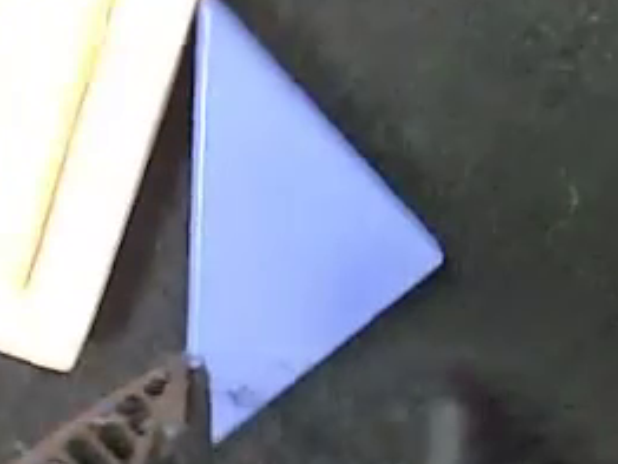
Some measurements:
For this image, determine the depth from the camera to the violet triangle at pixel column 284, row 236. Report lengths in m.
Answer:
0.15 m
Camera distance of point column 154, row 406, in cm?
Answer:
12 cm
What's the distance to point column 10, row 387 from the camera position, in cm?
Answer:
16 cm
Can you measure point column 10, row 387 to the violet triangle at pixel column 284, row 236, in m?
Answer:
0.05 m
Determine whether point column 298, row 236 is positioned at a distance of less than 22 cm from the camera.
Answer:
yes
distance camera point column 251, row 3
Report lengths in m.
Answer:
0.14 m
